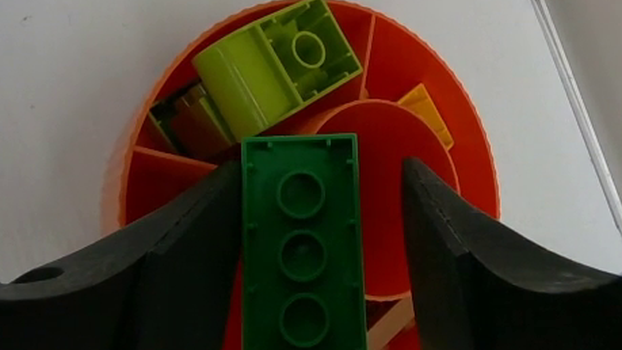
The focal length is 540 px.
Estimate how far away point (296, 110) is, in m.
0.171
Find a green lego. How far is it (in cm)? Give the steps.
Position in the image: (304, 301)
Edge pixels: (243, 264), (360, 260)
Apparent size = √((360 − 243)² + (264 − 260)²) = 117 px
Real size ≈ 3.0 cm
Depth = focal length × real size ÷ apparent size = 540 × 3.0 ÷ 117 = 13.8 cm
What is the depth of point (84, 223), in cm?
22.9
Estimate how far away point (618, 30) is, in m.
0.413
